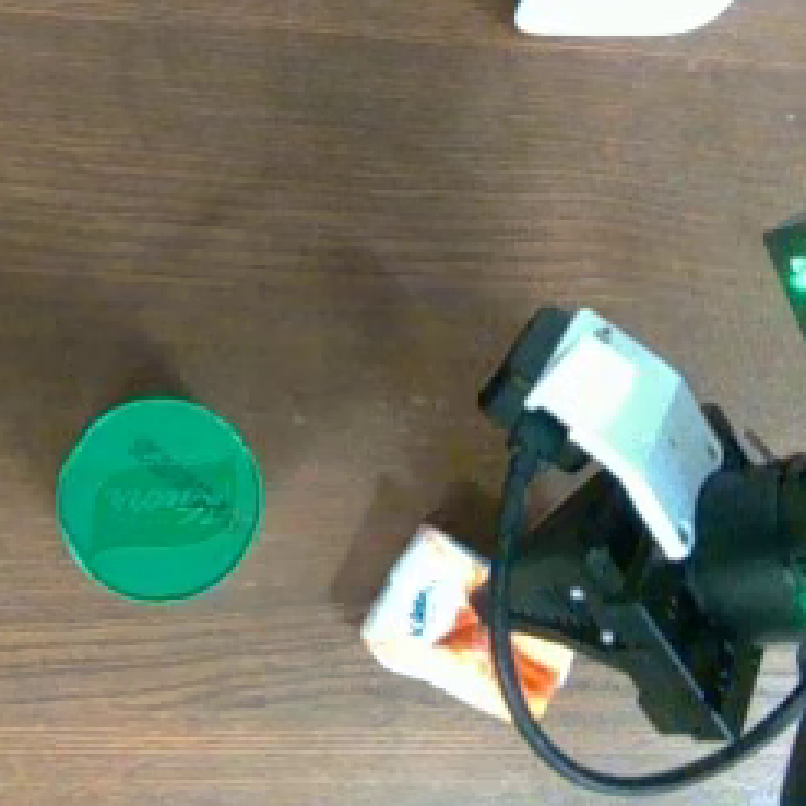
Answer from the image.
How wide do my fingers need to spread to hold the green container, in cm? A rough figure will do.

~6 centimetres

